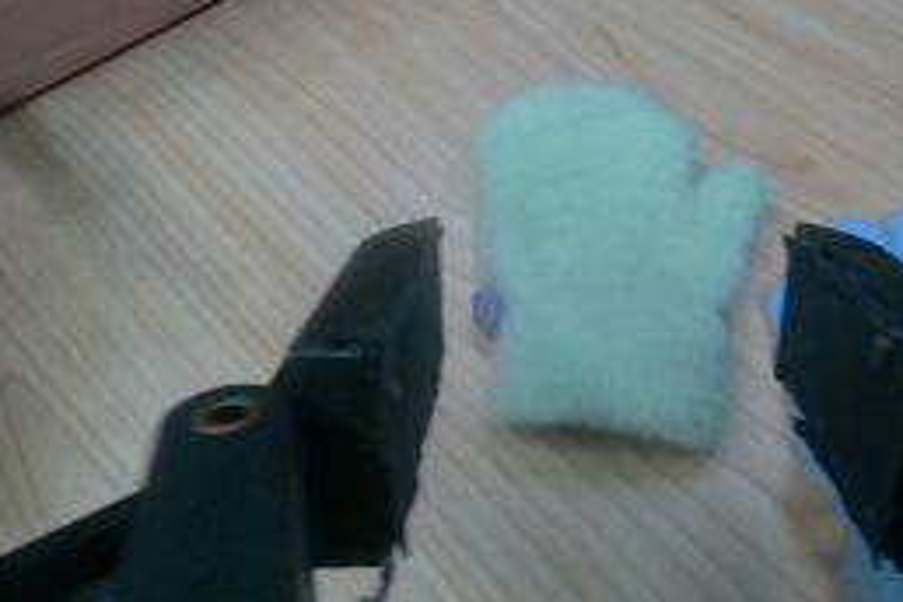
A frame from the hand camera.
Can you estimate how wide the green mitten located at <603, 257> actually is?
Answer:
7.2 cm
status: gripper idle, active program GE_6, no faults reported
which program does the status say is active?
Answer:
the active program is GE_6.
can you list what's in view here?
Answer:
there's a pale green mitten, a small purple thing beside it, something light blue at the right, and black gripper fingers, all over a wood-grain surface.
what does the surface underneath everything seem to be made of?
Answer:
wood or wood-look laminate
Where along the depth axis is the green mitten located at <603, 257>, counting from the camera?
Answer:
20.6 cm
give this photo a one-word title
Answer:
mitten
